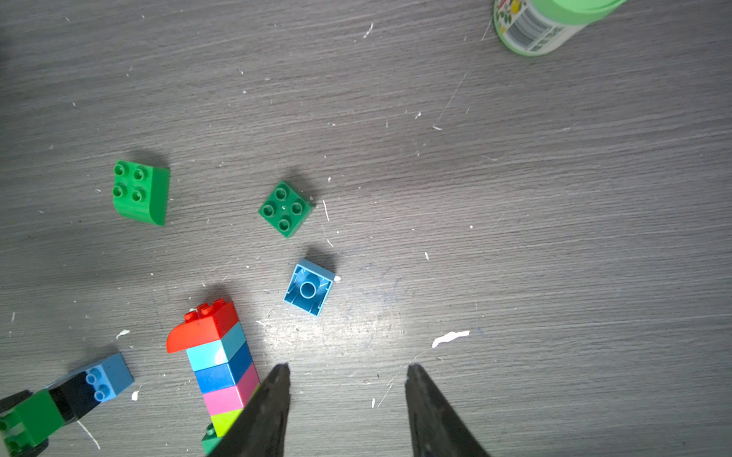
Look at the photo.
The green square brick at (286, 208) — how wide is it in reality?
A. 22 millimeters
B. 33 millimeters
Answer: B
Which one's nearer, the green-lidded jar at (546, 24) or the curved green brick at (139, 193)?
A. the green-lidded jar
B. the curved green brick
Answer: A
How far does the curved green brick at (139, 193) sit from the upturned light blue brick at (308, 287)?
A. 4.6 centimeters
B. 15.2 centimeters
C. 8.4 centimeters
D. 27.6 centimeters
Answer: B
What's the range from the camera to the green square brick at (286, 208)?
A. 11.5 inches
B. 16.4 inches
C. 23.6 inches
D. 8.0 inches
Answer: D
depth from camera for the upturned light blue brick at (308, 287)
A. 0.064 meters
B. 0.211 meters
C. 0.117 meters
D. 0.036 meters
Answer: B
